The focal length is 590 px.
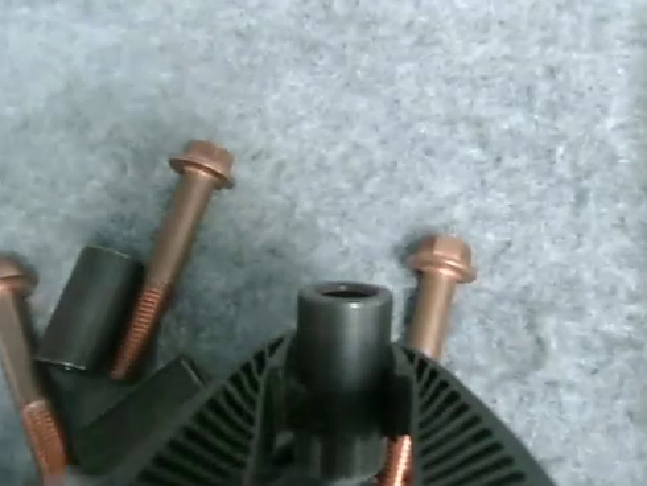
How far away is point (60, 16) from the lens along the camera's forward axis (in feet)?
0.732

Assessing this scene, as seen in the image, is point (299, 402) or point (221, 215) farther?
point (221, 215)

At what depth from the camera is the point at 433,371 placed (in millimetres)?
114

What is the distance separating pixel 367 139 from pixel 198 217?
0.058m

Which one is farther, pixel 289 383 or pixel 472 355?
pixel 472 355

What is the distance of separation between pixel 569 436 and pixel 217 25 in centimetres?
17.5

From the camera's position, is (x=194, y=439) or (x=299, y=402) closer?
(x=194, y=439)

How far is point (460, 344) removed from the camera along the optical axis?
0.164 m

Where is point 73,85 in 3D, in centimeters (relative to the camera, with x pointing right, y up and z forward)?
(-8.4, 5.3, 21.0)

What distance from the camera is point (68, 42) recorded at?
218 millimetres

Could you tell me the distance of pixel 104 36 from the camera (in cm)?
21.7

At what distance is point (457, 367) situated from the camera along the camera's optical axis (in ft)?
0.529

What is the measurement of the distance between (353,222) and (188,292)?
0.172 feet

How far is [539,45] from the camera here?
0.656 ft

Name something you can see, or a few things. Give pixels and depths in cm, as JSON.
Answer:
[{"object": "dark sleeve", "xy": [345, 314], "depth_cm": 11.0}]

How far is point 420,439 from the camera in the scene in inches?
3.77

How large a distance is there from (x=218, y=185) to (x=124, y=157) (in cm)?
3.5

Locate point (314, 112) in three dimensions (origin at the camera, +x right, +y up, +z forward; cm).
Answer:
(-0.3, 4.3, 19.7)
